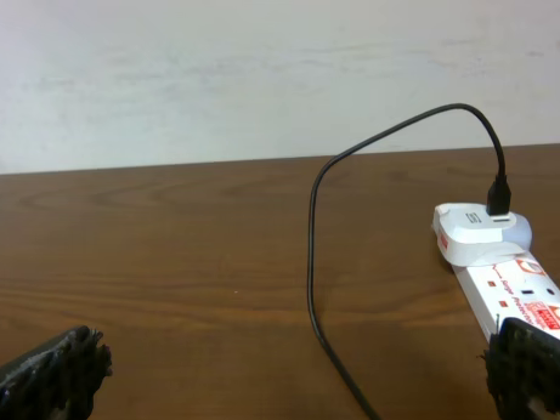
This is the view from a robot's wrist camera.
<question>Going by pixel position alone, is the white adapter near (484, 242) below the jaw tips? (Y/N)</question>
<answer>N</answer>
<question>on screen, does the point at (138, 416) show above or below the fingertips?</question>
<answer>Below</answer>
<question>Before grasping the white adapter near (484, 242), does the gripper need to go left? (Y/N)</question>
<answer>N</answer>
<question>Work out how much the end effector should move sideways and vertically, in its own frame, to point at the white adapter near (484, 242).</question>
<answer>Right by 158 millimetres, then down by 80 millimetres</answer>
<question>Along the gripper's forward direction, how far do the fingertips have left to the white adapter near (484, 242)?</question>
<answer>Approximately 211 millimetres</answer>
